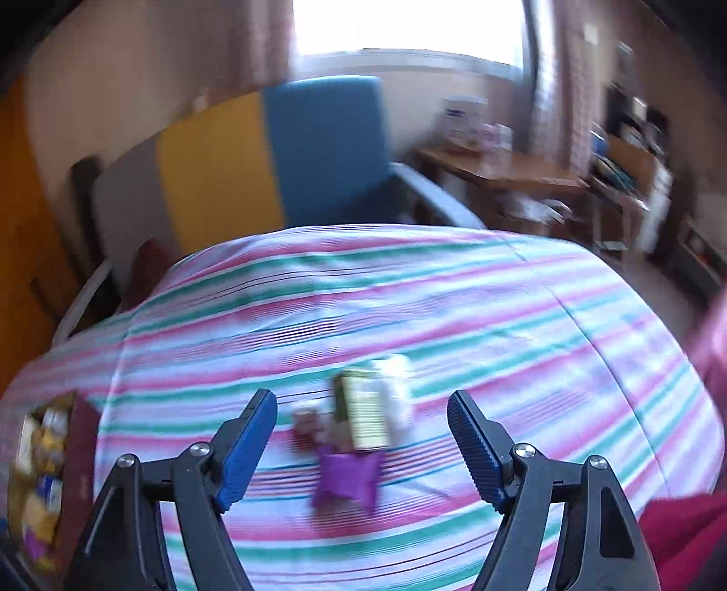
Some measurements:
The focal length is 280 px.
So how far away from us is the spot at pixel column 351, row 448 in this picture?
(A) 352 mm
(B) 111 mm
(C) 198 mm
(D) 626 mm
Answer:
C
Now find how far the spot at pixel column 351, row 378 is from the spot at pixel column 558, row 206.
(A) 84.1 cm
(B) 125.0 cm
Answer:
A
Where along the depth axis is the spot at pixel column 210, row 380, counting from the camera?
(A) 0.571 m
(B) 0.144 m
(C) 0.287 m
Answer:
C
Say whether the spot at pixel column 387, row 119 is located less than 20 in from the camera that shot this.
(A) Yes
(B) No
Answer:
B
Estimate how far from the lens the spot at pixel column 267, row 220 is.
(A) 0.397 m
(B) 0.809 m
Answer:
B
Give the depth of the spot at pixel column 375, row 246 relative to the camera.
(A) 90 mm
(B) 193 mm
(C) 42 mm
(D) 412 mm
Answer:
D
